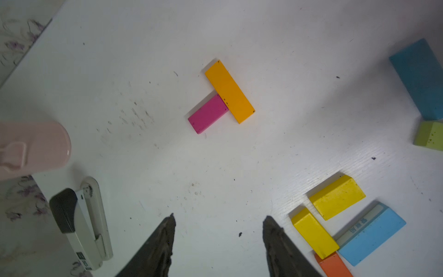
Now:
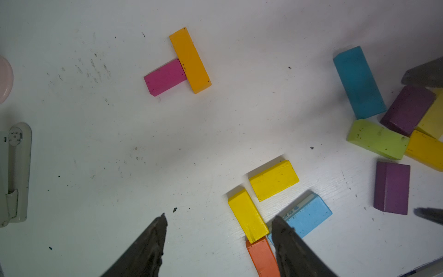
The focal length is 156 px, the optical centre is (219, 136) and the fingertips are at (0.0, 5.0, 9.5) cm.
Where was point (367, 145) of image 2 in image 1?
[440, 146]
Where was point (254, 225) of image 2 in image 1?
[322, 242]
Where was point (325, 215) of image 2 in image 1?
[399, 226]
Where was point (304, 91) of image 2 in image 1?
[358, 100]
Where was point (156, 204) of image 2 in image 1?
[221, 231]
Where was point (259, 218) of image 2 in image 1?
[327, 235]
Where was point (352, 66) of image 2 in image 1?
[414, 63]
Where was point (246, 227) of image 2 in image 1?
[314, 244]
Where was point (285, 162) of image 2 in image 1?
[347, 180]
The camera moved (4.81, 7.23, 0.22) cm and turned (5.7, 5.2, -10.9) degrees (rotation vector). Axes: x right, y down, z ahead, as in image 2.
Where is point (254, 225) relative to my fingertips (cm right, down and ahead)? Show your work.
Match in image 1: (322, 242)
Lens distortion: small
With the camera's turn undone = (322, 242) rotated by (-5.7, -5.2, 10.9) degrees = (287, 278)
Parallax in y = 278 − 225 = 53 px
Pixels from centre = 278 − 136 = 142 px
Depth = (focal length × move down − pixels from centre × move ahead) / parallax = (156 × 7.23 − 142 × 0.22) / 53 = (1127.88 − 31.24) / 53 = 1096.64 / 53 = 20.7 cm
Right of the camera ≈ 4.7 cm
Down from the camera ≈ 11.0 cm
From the fingertips = (right, down, depth) − fingertips = (4.7, 11.0, 20.7) − (0.0, 5.0, 9.5) = (4.7, 6.0, 11.2) cm
Between the fingers? no
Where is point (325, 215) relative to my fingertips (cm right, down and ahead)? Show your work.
Match in image 1: (399, 226)
Lens distortion: small
With the camera's turn undone = (399, 226) rotated by (-5.7, -5.2, 10.9) degrees = (360, 270)
Parallax in y = 270 − 215 = 55 px
Pixels from centre = 270 − 136 = 134 px
Depth = (focal length × move down − pixels from centre × move ahead) / parallax = (156 × 7.23 − 134 × 0.22) / 55 = (1127.88 − 29.48) / 55 = 1098.4 / 55 = 20.0 cm
Right of the camera ≈ 13.8 cm
Down from the camera ≈ 9.6 cm
From the fingertips = (right, down, depth) − fingertips = (13.8, 9.6, 20.0) − (0.0, 5.0, 9.5) = (13.8, 4.6, 10.5) cm
Between the fingers? no
